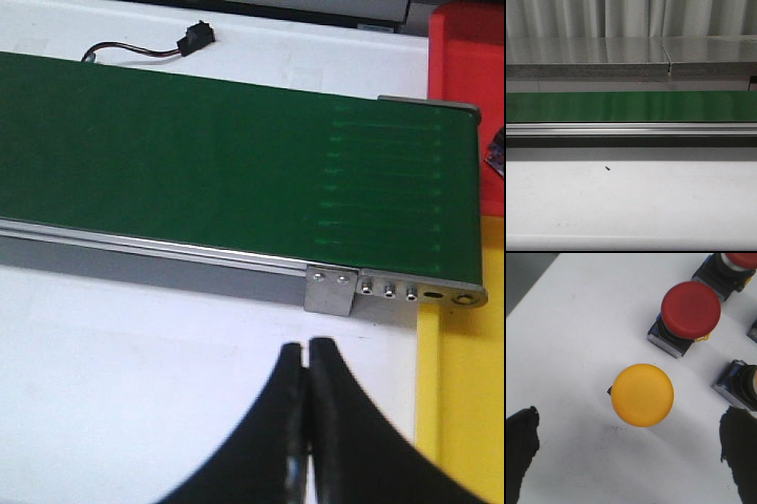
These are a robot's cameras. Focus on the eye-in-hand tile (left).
1. Fingertips to the belt located at [222, 167]: how far? (in meters) Return JSON.
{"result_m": 0.267}
